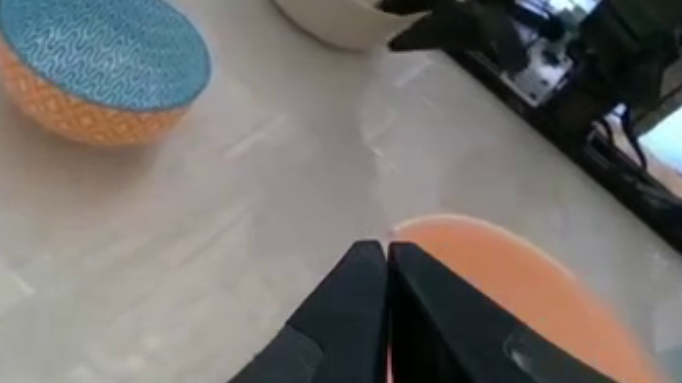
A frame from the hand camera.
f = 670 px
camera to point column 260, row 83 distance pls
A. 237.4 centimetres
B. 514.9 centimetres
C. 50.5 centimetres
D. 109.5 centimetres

C.

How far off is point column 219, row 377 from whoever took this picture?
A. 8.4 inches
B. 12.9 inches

B.

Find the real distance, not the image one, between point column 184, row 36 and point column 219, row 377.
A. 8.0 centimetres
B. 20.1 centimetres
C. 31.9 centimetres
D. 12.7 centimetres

B.

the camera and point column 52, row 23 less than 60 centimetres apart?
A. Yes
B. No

A.

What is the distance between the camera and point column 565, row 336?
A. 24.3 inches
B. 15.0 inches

B.

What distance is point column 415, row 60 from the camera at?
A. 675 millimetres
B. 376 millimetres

A.

